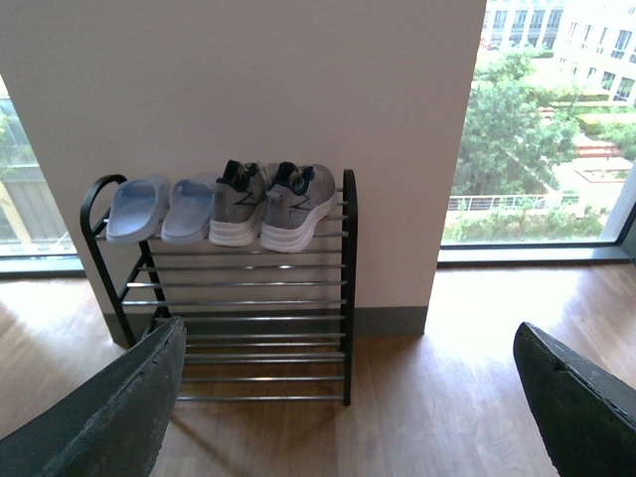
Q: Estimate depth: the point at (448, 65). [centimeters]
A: 66 cm
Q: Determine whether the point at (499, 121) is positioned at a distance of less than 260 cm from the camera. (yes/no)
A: yes
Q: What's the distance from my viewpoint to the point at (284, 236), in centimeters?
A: 64 cm
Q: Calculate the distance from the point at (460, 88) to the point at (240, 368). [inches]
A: 32 in
